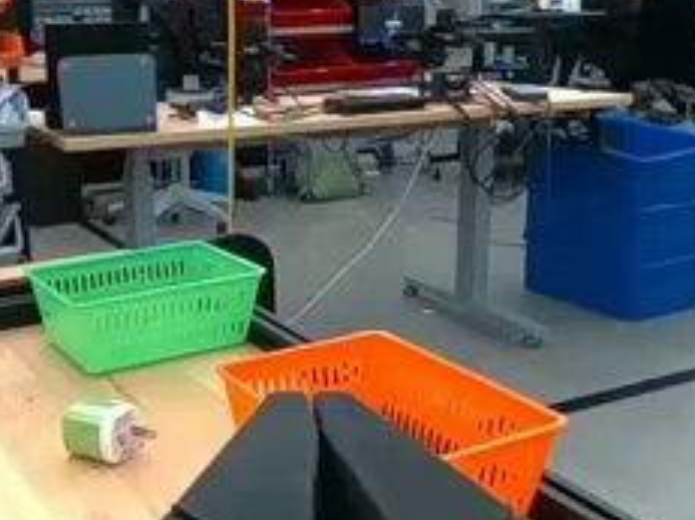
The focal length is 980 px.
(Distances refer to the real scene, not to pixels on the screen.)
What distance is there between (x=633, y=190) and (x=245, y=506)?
2.876m

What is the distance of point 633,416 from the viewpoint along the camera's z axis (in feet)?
8.023

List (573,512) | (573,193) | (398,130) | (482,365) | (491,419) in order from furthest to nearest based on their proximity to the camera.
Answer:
1. (573,193)
2. (482,365)
3. (398,130)
4. (491,419)
5. (573,512)

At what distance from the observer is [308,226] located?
3906 mm

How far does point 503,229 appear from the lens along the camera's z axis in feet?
12.116

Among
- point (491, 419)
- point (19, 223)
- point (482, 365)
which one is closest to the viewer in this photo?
point (491, 419)

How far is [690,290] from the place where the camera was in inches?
121.37

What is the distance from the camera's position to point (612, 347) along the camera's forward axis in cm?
285.9

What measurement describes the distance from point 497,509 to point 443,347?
274.6cm

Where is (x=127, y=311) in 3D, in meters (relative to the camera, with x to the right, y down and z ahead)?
(-0.149, 0.035, 0.659)

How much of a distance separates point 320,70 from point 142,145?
0.942 meters

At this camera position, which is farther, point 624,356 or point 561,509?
point 624,356

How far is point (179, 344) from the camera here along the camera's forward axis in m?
0.691

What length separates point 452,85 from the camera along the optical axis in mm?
2694

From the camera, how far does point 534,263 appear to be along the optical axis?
3.241m

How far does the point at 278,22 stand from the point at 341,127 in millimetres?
742

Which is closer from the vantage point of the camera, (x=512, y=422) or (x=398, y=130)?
(x=512, y=422)

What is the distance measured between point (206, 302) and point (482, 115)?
188.7 cm

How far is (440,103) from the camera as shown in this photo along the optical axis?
8.512ft

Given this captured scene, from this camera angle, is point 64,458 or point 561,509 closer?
point 561,509

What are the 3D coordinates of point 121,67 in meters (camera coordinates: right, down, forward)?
(-0.468, -0.398, 2.015)

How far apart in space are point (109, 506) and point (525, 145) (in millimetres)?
2715

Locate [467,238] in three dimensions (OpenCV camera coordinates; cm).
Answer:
(33.8, -6.0, 294.7)
